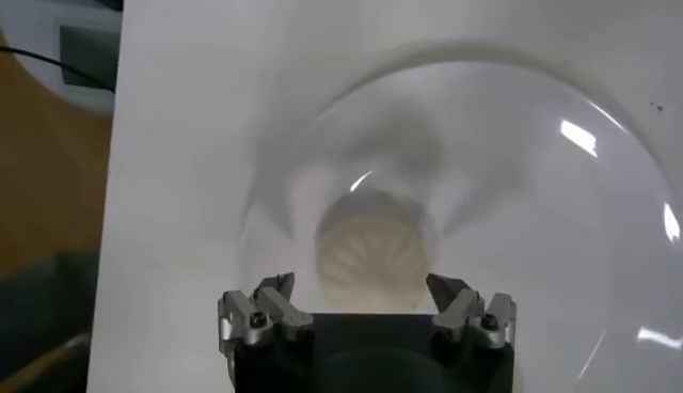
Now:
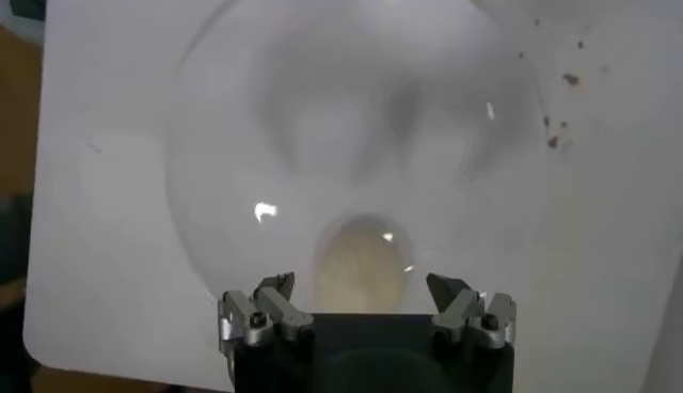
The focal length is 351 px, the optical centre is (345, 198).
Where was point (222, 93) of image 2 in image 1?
[301, 208]
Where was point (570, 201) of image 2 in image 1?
out of view
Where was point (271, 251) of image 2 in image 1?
hidden
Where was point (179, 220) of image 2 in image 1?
hidden
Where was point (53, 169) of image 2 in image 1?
[115, 289]
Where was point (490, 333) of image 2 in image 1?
on the gripper
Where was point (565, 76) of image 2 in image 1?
out of view
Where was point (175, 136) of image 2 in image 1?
[250, 258]
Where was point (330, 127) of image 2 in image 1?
[420, 237]
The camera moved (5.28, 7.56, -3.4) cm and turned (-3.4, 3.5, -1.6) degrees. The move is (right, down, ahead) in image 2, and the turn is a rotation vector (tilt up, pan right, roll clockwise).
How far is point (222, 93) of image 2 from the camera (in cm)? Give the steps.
In image 1: (301, 208)
Lens distortion: small
Corrected for the turn = (301, 208) rotated by (3.4, -3.5, 1.6) degrees = (279, 186)
Disparity in y = 186 - 93 = 93 px
Pixels from centre = 186 - 198 = -12 px
Depth = (focal length * move down - pixels from centre * move ahead) / disparity = (351 * 7.56 - (-12) * (-3.4)) / 93 = (2653.56 - 40.8) / 93 = 2612.76 / 93 = 28.1 cm
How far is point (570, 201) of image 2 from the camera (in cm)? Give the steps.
In image 1: out of view, so can't triangulate
Depth by eye ~ 32.1 cm
